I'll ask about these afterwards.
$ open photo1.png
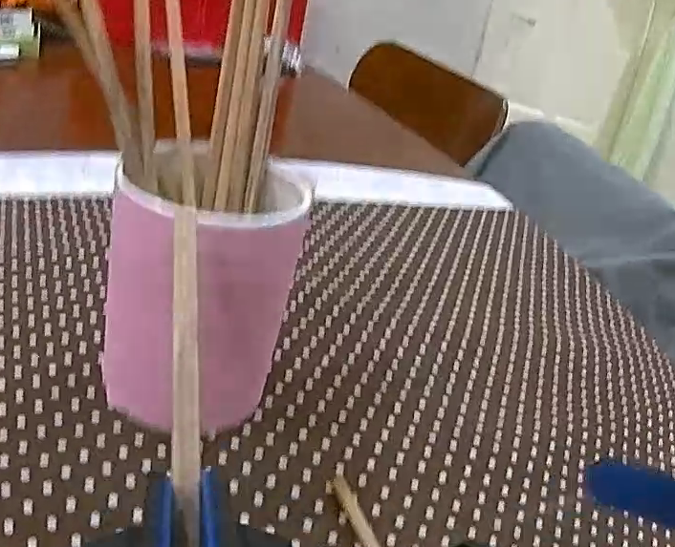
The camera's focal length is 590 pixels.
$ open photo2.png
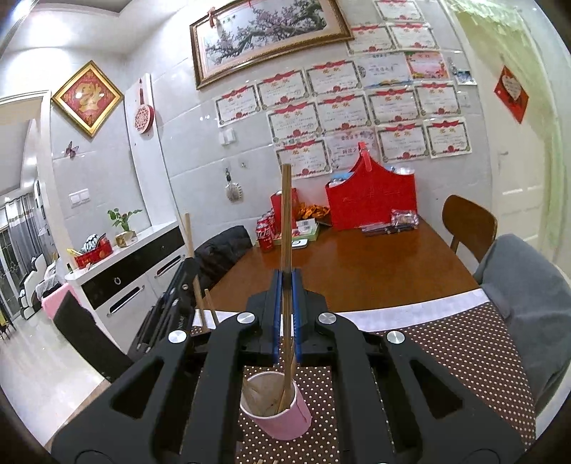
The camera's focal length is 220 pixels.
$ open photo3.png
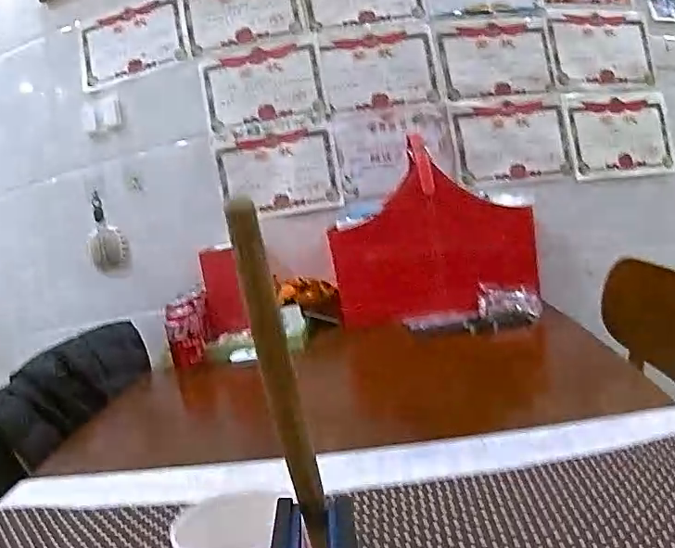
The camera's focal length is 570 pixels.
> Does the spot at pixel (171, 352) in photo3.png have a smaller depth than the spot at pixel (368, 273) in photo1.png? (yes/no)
no
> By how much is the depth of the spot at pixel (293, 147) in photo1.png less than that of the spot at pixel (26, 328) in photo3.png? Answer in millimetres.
787
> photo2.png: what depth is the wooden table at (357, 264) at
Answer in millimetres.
676
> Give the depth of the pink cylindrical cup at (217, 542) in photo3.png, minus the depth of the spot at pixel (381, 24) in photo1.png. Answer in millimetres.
-1046
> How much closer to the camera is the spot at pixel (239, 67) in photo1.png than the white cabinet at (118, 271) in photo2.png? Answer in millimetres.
670
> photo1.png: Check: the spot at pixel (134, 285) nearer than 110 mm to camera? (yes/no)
no
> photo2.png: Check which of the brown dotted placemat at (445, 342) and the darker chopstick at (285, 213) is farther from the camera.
brown dotted placemat
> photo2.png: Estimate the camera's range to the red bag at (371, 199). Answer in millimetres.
912
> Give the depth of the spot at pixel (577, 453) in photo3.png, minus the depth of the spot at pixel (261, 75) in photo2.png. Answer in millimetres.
-520
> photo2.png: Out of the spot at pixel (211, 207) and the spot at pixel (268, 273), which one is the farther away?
spot at pixel (211, 207)
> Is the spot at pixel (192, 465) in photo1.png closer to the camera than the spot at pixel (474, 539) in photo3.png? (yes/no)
yes
